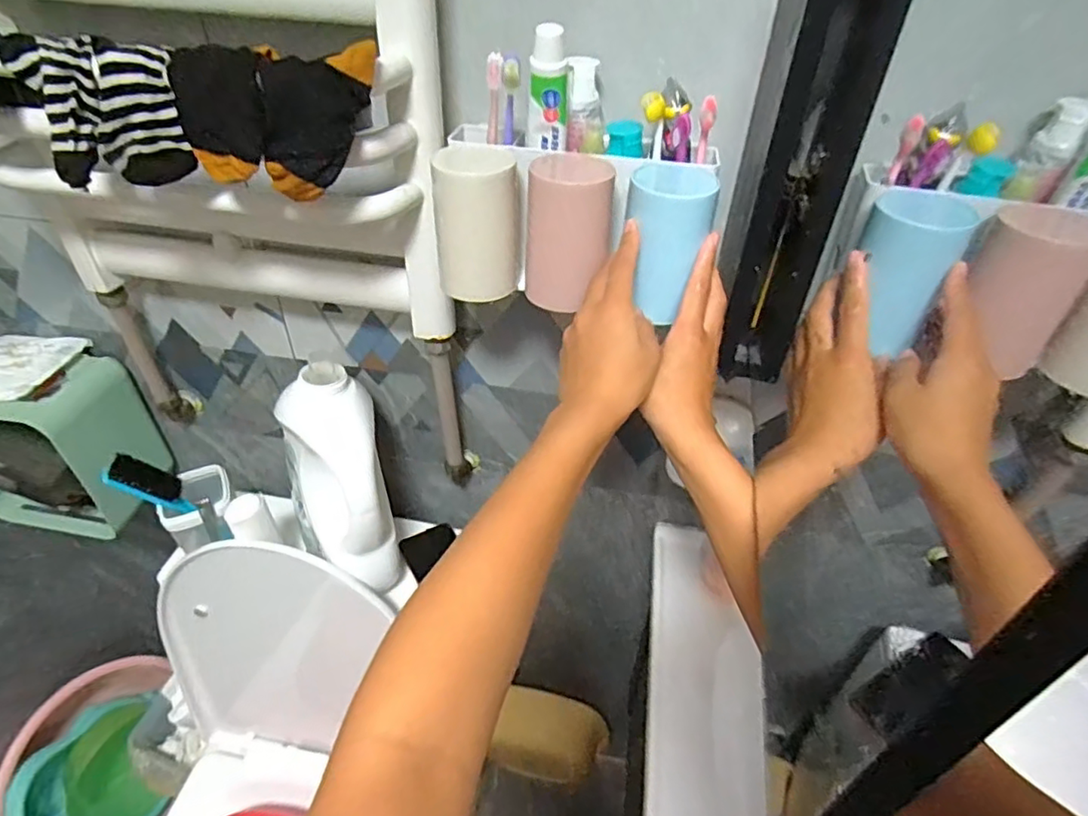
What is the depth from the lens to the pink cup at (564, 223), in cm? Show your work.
Edge pixels: (573, 152), (564, 314)
Real size parallel to the image plane: about 13.4 cm
Size in the image = sqrt((573 - 564)^2 + (314 - 152)^2) = 162 px
Focal length: about 600 px
Distance from the camera = focal length * real size / size in the image = 600 * 13.4 / 162 = 49.6 cm
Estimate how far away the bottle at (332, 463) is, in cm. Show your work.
Edge pixels: (329, 361), (378, 593)
Real size parallel to the image plane: about 26.9 cm
Size in the image = sqrt((378 - 329)^2 + (593 - 361)^2) = 237 px
Distance from the camera = focal length * real size / size in the image = 600 * 26.9 / 237 = 68.1 cm
